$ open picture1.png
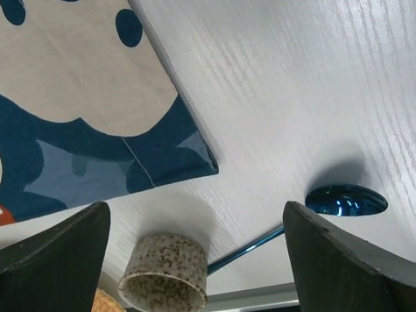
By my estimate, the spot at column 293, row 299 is 0.324 meters from the camera.
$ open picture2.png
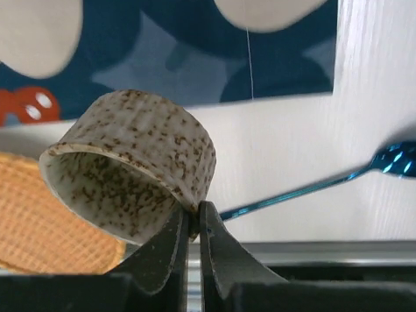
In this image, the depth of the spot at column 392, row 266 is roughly 0.323 meters.
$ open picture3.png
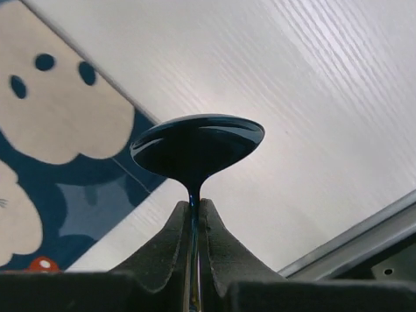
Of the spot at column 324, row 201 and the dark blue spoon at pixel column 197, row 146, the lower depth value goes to the dark blue spoon at pixel column 197, row 146.
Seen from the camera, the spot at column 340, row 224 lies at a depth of 0.307 meters.
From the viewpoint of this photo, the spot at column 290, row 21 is 0.241 meters away.
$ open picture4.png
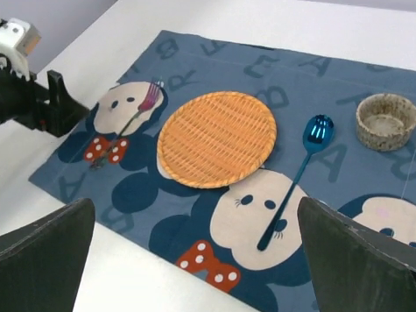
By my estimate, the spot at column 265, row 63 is 0.605 meters from the camera.
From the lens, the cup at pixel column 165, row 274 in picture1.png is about 0.249 meters away.
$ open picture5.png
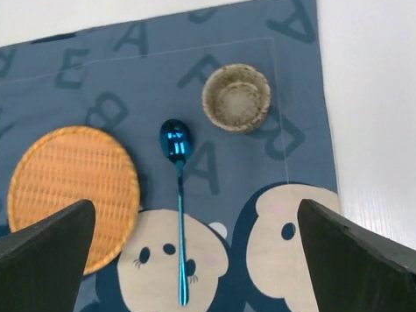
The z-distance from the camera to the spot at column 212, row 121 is 0.366 meters.
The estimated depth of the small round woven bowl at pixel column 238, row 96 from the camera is 0.396 meters.
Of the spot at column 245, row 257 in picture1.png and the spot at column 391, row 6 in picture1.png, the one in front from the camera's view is the spot at column 391, row 6 in picture1.png.
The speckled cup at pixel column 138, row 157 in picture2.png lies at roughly 0.117 meters from the camera.
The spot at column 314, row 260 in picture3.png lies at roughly 0.326 meters from the camera.
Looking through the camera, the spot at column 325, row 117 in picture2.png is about 0.228 meters away.
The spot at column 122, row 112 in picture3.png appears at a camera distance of 0.274 meters.
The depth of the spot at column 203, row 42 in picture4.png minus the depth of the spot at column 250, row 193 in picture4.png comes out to 0.227 meters.
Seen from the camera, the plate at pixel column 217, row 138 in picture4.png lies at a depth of 0.523 meters.
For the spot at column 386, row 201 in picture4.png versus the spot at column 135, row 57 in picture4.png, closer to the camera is the spot at column 386, row 201 in picture4.png.
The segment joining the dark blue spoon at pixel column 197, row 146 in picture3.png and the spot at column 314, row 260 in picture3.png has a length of 0.251 meters.
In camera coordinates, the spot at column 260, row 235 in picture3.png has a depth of 0.316 meters.
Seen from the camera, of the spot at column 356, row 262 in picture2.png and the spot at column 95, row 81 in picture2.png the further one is the spot at column 356, row 262 in picture2.png.
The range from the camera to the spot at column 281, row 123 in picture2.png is 0.235 meters.
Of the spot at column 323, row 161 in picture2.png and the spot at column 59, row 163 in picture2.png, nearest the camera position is the spot at column 59, row 163 in picture2.png.
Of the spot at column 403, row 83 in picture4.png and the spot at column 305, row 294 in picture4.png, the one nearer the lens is the spot at column 305, row 294 in picture4.png.
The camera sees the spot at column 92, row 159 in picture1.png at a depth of 0.232 meters.
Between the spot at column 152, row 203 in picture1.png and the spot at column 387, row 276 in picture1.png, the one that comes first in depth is the spot at column 387, row 276 in picture1.png.
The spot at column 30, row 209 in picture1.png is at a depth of 0.275 meters.
